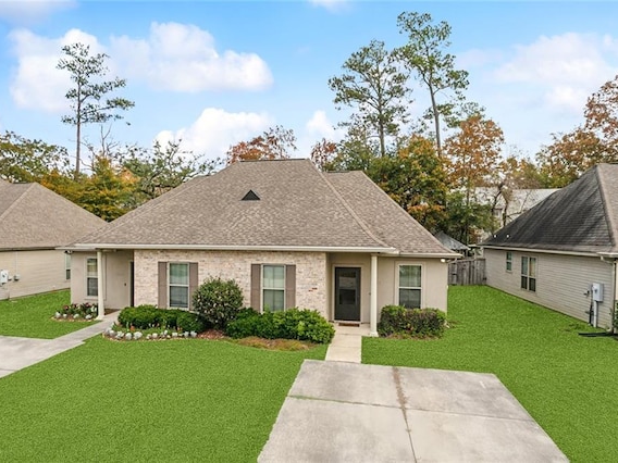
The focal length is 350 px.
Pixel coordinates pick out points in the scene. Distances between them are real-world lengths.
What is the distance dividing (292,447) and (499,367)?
5666mm

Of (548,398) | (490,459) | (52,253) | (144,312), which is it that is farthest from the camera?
(52,253)

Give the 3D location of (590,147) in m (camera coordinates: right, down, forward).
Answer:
(20.88, -6.26, 25.98)

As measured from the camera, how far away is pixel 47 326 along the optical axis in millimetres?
11424

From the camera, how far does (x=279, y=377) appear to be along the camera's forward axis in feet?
24.2

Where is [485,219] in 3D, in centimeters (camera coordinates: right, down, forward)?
(1291, -91, 2556)

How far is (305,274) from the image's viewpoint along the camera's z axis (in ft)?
35.2

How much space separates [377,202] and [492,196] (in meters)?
20.7

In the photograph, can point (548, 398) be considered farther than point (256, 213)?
No

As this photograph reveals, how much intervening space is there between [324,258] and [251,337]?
3123 millimetres

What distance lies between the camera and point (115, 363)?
8.16 meters

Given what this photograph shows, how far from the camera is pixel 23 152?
104 feet

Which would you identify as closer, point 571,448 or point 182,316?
point 571,448

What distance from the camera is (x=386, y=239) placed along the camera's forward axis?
11890 mm

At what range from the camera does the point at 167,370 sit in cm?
778

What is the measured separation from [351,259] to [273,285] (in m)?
2.71

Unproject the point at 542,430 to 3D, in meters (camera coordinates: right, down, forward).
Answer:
(3.67, 3.14, 5.51)

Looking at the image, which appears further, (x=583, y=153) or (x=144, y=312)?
(x=583, y=153)

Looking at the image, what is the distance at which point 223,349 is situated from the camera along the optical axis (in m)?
9.13

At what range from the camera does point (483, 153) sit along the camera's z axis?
26.0 m

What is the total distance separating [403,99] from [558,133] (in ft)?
42.3

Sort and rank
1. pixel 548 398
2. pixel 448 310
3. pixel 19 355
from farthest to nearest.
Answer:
pixel 448 310, pixel 19 355, pixel 548 398

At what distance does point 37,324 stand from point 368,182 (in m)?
13.2
